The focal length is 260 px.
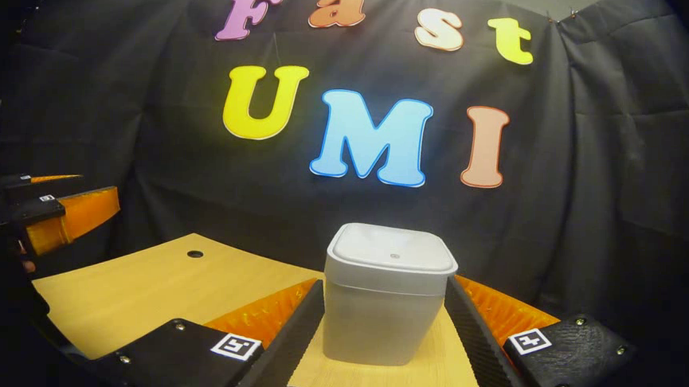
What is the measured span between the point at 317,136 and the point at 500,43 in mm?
773

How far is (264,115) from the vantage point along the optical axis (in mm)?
805

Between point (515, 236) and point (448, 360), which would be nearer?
point (448, 360)

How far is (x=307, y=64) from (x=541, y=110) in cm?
84.9

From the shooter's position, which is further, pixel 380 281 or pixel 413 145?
pixel 413 145

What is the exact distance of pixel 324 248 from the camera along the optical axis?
0.836 metres

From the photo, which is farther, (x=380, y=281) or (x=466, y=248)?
(x=466, y=248)

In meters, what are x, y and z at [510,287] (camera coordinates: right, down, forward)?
(0.603, 0.424, 0.754)

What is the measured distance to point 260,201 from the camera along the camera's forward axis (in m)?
0.846

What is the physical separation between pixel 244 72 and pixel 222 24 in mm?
349

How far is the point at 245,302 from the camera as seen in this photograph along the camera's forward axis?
0.558 metres

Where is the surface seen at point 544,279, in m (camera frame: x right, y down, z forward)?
(0.741, 0.407, 0.701)

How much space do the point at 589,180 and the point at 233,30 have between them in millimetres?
1501

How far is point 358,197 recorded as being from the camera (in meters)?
0.791

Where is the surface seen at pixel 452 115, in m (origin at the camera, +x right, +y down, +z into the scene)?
(0.332, -0.275, 0.709)

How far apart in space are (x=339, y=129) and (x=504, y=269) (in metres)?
0.805

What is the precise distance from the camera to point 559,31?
57.6 cm

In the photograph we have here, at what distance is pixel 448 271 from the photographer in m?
0.322

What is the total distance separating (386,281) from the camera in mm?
335

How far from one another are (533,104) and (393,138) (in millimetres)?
534

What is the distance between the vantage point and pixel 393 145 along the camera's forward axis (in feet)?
2.424
